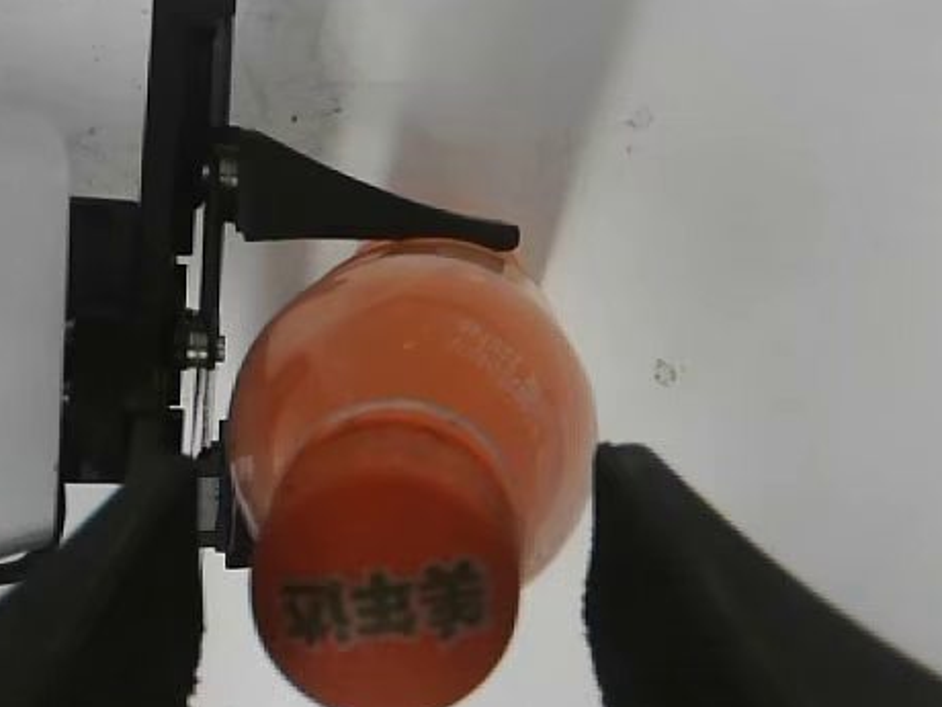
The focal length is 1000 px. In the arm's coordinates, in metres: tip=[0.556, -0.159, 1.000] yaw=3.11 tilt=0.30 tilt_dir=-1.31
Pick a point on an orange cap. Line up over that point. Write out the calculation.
Orange cap: pixel (388, 591)
Going straight down, the gripper lands at: (398, 530)
Offset right in the image ≈ 0.000 m
Offset up in the image ≈ 0.002 m
Image right, in the arm's axes = (cos(yaw), sin(yaw)) = (cos(3.11), sin(3.11)) = (-1.000, 0.032)
Image up, in the arm's axes = (-sin(yaw), cos(yaw)) = (-0.032, -1.000)
Move = offset right * image right + offset up * image up = 0.000 * (-1.000, 0.032) + 0.002 * (-0.032, -1.000) = (0.000, -0.002) m
Goal = tip + move = (0.556, -0.159) + (0.000, -0.002) = (0.556, -0.161) m
Distance to move = sqrt(0.000^2 + (-0.002)^2) = 0.002 m
Lined up before the move (within 0.02 m)? 0.002 < 0.02, so yes
